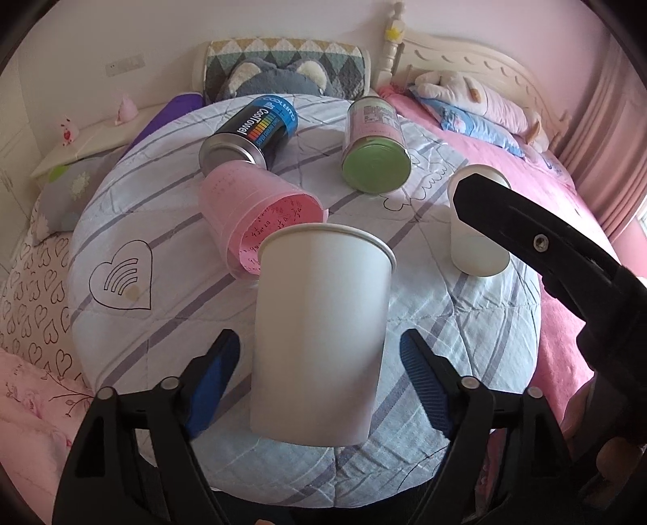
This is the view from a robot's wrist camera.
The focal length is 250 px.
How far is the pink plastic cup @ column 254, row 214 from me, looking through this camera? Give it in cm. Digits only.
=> 12.4
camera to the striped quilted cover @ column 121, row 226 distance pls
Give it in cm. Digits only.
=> 17.2
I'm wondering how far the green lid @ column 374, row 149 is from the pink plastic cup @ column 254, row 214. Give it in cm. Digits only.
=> 13.4
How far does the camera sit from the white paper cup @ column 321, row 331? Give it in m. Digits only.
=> 0.091
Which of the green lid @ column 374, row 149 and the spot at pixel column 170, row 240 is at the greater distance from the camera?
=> green lid @ column 374, row 149
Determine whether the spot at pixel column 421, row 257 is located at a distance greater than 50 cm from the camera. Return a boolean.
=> False
